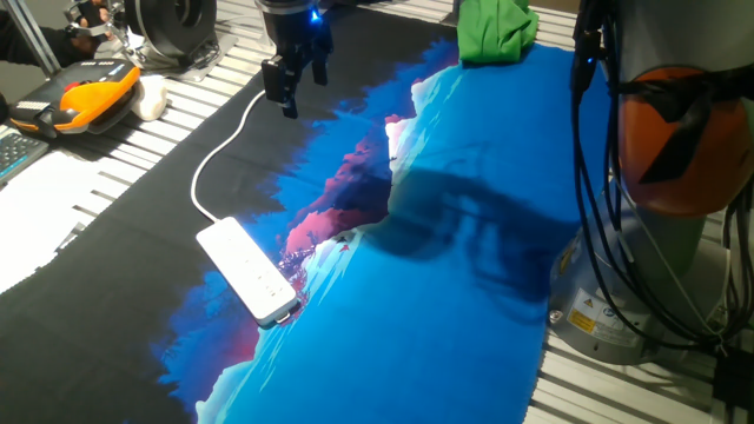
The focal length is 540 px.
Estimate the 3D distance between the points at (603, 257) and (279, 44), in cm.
50.3
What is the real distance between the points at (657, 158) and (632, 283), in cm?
22.6
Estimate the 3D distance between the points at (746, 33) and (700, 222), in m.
0.167
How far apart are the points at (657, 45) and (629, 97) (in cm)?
5.0
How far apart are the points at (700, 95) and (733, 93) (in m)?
0.024
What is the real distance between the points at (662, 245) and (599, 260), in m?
0.074
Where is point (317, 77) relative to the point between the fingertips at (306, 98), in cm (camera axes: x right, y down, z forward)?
1.4, -3.7, 1.8
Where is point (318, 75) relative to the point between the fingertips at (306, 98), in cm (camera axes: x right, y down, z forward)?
1.7, -3.8, 1.5
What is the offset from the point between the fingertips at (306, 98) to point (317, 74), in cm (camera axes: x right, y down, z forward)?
1.5, -4.0, 1.4
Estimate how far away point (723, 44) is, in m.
0.441
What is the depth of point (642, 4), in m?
0.464
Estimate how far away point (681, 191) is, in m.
0.491
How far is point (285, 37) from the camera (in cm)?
71.6
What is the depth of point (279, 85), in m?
0.736
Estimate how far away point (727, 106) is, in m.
0.453
